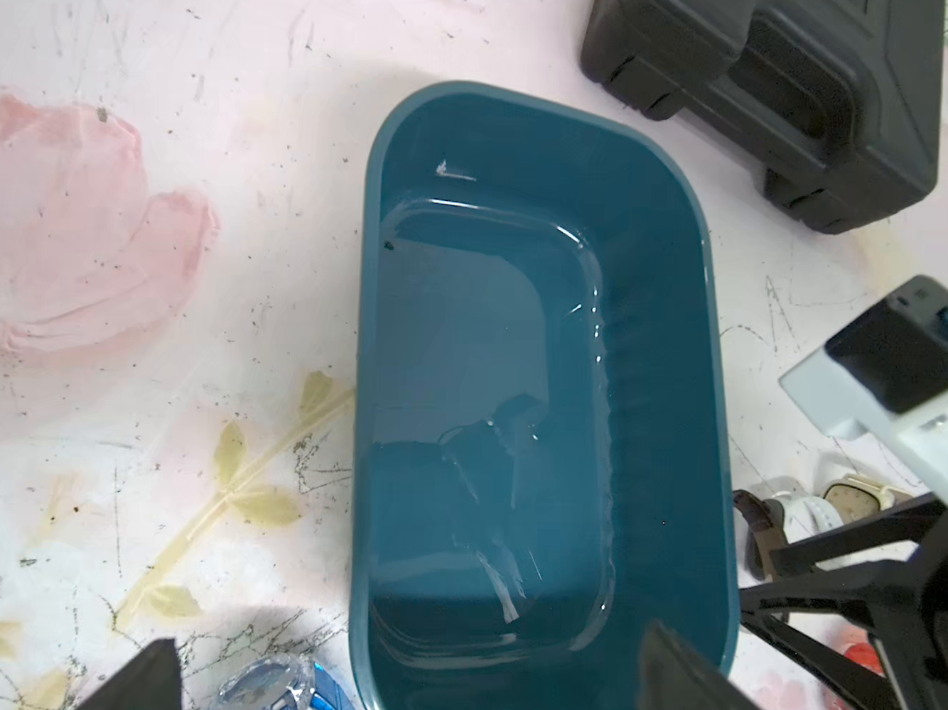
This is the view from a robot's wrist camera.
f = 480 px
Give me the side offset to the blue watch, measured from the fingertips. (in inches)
Left: 1.9 inches
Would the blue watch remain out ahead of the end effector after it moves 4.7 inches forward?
No
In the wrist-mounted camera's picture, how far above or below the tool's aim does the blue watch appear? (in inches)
Down: 3.2 inches
